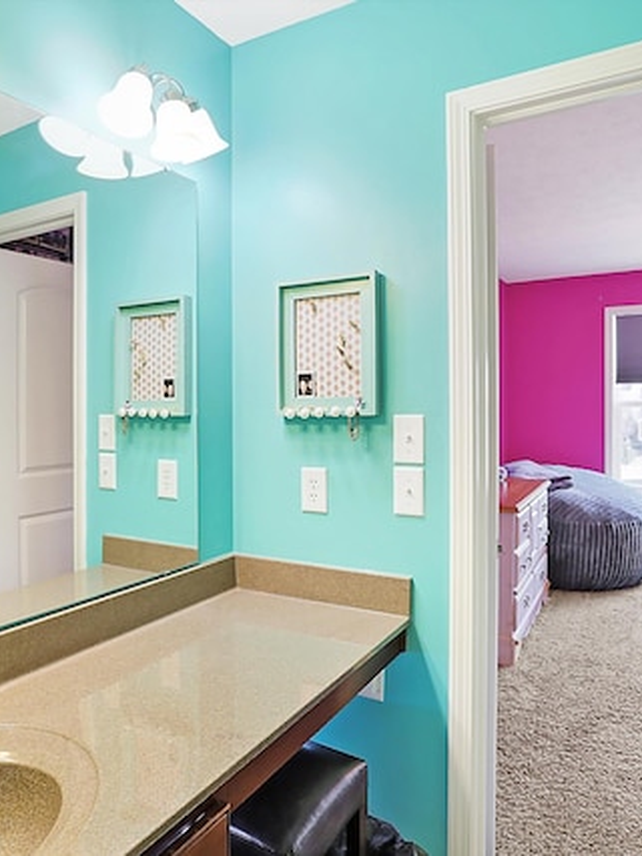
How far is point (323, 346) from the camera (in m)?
1.73
